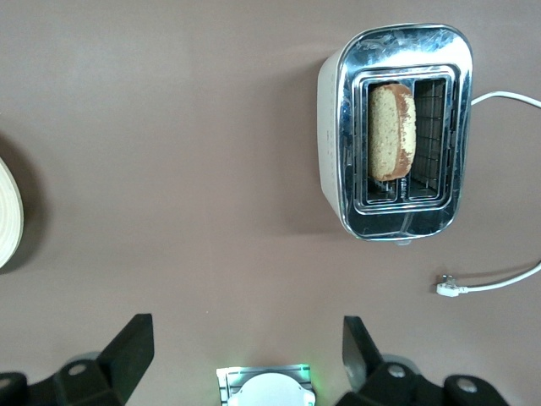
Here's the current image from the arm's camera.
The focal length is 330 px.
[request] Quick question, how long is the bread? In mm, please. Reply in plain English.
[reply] Somewhere around 103 millimeters.
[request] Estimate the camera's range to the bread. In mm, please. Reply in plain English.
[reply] 348 millimeters.
